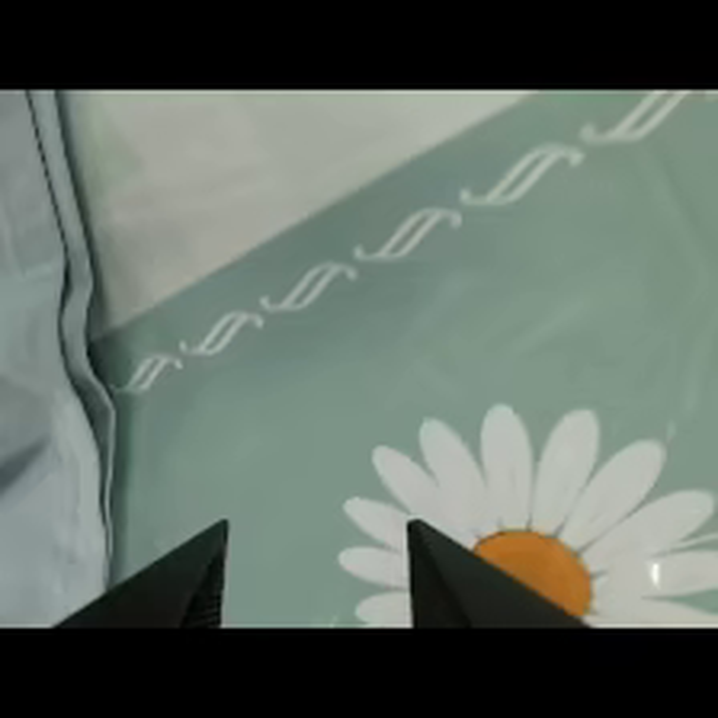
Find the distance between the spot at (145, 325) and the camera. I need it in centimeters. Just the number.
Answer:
25.8
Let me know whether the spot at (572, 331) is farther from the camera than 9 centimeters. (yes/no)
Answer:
Yes.
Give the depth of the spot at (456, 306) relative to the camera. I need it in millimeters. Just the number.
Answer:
212
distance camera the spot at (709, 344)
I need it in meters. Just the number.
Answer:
0.189
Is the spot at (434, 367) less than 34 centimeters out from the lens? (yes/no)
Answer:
Yes.
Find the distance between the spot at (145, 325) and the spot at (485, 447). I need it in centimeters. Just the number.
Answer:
12.3
